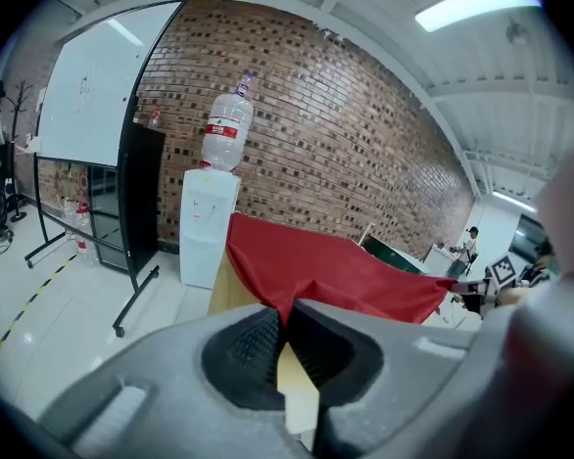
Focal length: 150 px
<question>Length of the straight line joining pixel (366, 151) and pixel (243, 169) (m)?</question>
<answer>Approx. 1.16 metres</answer>
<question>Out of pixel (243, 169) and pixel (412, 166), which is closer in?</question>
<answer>Pixel (243, 169)</answer>
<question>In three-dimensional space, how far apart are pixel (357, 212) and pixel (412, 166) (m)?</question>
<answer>Approx. 1.00 metres</answer>
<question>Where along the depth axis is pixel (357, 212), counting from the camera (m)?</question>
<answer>Approx. 1.50 metres</answer>
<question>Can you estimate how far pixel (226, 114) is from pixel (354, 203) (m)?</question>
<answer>Approx. 1.33 metres</answer>
